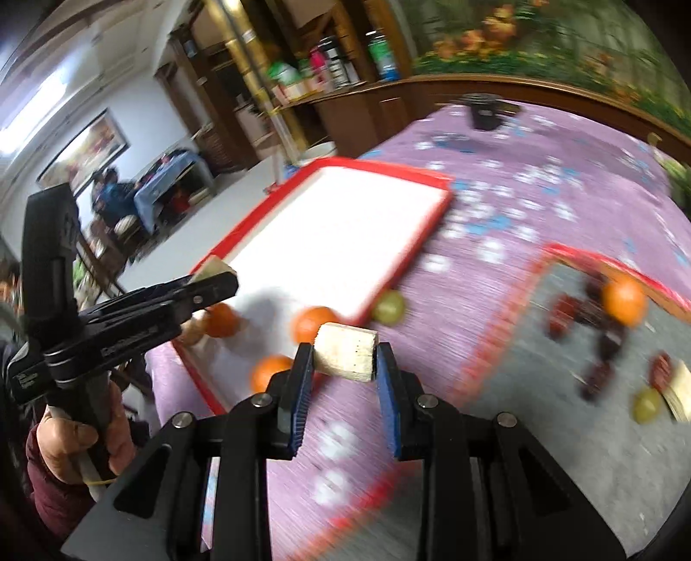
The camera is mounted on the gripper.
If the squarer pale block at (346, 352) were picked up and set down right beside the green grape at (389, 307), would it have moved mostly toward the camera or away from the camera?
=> away from the camera
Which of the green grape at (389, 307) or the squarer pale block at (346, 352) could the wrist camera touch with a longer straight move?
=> the green grape
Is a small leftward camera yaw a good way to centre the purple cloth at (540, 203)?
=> no
